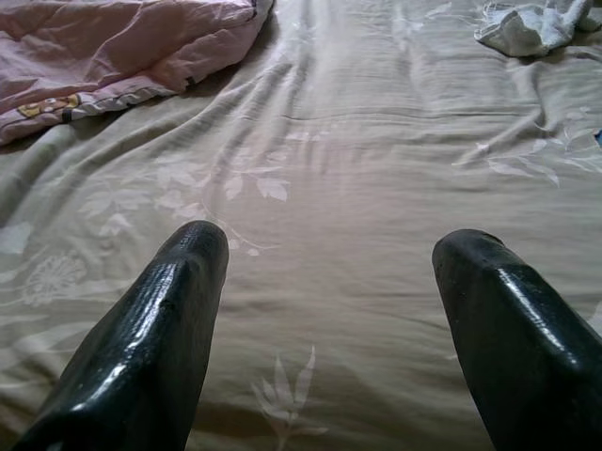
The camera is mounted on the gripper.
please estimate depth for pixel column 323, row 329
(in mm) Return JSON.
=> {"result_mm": 295}
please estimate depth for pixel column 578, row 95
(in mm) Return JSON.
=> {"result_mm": 492}
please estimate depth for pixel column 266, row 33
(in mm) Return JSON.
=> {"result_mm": 642}
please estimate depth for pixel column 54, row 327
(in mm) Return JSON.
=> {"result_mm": 306}
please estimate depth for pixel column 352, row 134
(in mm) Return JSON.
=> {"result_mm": 461}
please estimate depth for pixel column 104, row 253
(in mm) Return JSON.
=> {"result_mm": 354}
